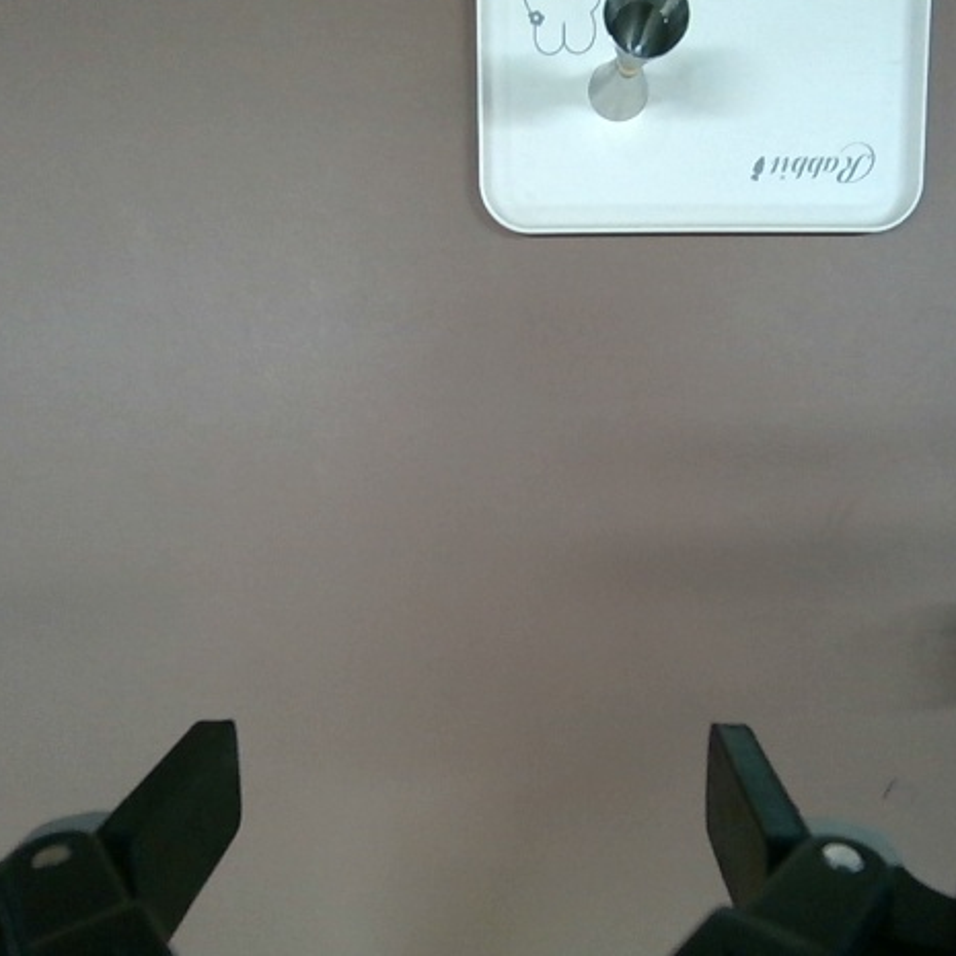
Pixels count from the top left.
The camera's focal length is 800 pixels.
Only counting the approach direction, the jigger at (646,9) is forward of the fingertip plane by 29.7 cm.
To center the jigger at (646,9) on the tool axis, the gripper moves 7.8 cm right and 29.1 cm up.
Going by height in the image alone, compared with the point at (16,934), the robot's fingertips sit higher.
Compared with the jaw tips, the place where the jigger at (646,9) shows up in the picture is higher.
